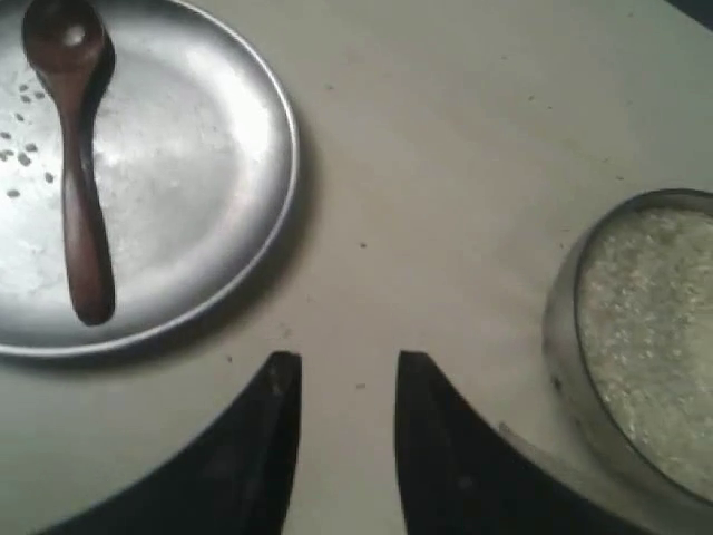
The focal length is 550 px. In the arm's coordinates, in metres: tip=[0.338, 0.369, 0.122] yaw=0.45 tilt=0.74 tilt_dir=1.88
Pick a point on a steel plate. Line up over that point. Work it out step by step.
Steel plate: pixel (196, 133)
Where the gripper would land: (304, 425)
Gap right in the picture ≈ -0.064 m
Gap up in the picture ≈ 0.144 m
Picture right, in the arm's axes = (cos(yaw), sin(yaw)) = (cos(0.45), sin(0.45)) = (0.900, 0.435)
Picture up, in the arm's axes = (-sin(yaw), cos(yaw)) = (-0.435, 0.900)
Move = gap right × picture right + gap up × picture up = -0.064 × (0.900, 0.435) + 0.144 × (-0.435, 0.900) = (-0.120, 0.102) m
Target = tip + move = (0.338, 0.369) + (-0.120, 0.102) = (0.218, 0.471) m
Length of the move = √((-0.120)² + 0.102²) = 0.157 m
Already lined up (within 0.02 m)? 0.157 ≥ 0.02, so no
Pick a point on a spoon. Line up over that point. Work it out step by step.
Spoon: pixel (65, 38)
Where the gripper would land: (304, 425)
Gap right in the picture ≈ -0.135 m
Gap up in the picture ≈ 0.190 m
Picture right, in the arm's axes = (cos(yaw), sin(yaw)) = (cos(0.45), sin(0.45)) = (0.900, 0.435)
Picture up, in the arm's axes = (-sin(yaw), cos(yaw)) = (-0.435, 0.900)
Move = gap right × picture right + gap up × picture up = -0.135 × (0.900, 0.435) + 0.190 × (-0.435, 0.900) = (-0.204, 0.112) m
Target = tip + move = (0.338, 0.369) + (-0.204, 0.112) = (0.134, 0.481) m
Length of the move = √((-0.204)² + 0.112²) = 0.233 m
Already lined up (within 0.02 m)? 0.233 ≥ 0.02, so no
